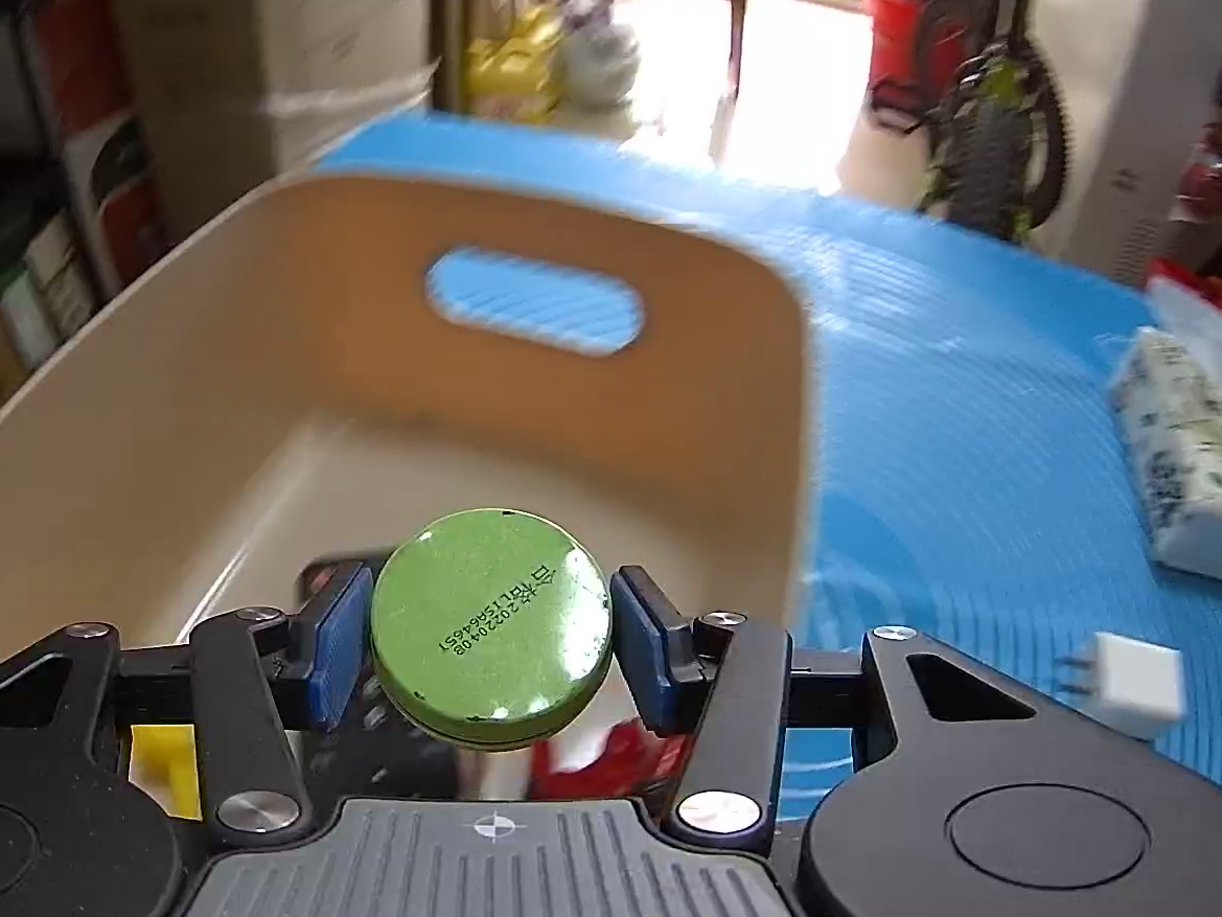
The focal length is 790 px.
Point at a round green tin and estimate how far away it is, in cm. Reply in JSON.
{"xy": [491, 629], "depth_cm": 12.3}
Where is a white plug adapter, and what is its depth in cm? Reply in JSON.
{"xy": [1131, 681], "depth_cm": 21.6}
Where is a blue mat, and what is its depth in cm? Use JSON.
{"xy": [978, 426], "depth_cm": 34.6}
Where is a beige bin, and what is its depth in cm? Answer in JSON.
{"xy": [748, 404], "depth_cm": 25.8}
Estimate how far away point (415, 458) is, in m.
0.333
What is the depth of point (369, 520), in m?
0.311
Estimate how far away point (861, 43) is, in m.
2.220
